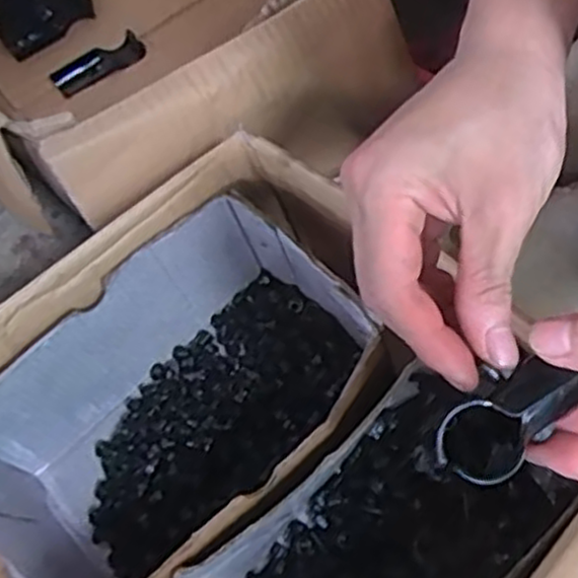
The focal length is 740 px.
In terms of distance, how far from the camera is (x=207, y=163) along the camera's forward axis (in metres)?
0.456

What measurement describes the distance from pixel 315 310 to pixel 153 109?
16.6cm

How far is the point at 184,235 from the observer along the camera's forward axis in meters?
0.464

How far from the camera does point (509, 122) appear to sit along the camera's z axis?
257mm

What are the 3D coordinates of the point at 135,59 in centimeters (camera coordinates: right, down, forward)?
(-13.5, -21.4, 70.0)

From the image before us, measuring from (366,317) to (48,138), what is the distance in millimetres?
242

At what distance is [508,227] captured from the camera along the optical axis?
0.857 feet

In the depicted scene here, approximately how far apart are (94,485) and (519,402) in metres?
0.323

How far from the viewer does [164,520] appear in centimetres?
46.4

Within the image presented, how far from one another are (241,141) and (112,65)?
0.298 m

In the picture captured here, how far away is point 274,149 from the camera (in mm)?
439

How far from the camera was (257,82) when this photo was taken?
1.669ft

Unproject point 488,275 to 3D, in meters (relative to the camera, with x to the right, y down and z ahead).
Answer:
(0.075, -0.006, 0.267)

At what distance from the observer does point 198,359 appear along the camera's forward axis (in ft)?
1.706

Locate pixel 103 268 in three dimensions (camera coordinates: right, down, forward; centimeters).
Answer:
(-10.2, -1.5, 45.7)

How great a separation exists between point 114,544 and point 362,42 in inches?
14.25

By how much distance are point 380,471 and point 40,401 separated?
202 mm

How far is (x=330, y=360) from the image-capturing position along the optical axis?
47.7cm
